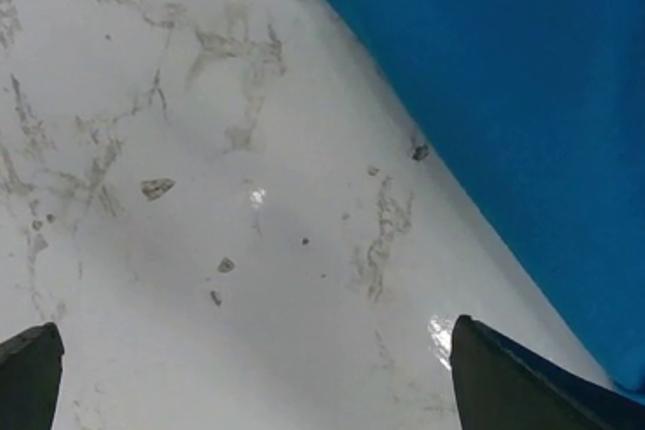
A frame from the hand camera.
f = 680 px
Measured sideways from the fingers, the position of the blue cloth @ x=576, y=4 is 9 cm right.
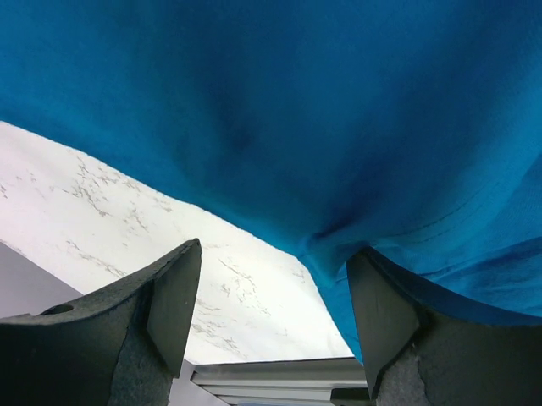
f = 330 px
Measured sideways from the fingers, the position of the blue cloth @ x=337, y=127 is 2 cm right.
